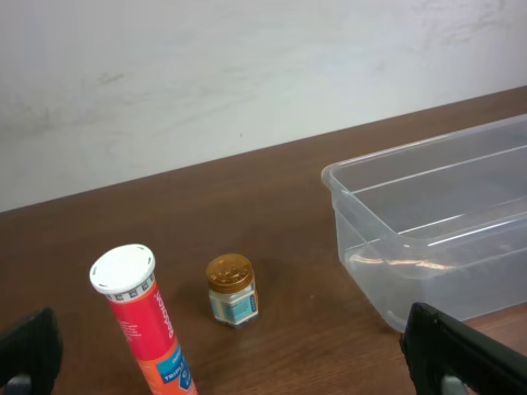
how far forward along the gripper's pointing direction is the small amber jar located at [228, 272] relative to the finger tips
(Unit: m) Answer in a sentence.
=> The small amber jar located at [228, 272] lies ahead of the gripper tips, along the gripper axis, by 0.164 meters.
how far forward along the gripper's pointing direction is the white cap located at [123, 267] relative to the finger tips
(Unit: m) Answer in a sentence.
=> The white cap located at [123, 267] lies ahead of the gripper tips, along the gripper axis, by 0.073 meters.
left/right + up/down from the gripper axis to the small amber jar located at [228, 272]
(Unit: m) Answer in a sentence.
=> In gripper coordinates, pointing the fingers straight at the small amber jar located at [228, 272] calls for a shift of 0.005 meters left and 0.111 meters down.
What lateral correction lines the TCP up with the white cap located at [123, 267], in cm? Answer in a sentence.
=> The left-right offset of the white cap located at [123, 267] with respect to the end effector is 5.5 centimeters left.
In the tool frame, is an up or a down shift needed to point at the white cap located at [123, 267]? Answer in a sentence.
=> To aim directly at the white cap located at [123, 267], the end effector must shift, in its own frame, down.
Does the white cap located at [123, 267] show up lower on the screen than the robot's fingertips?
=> No.
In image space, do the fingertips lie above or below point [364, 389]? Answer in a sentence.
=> In the image, the fingertips are above point [364, 389].
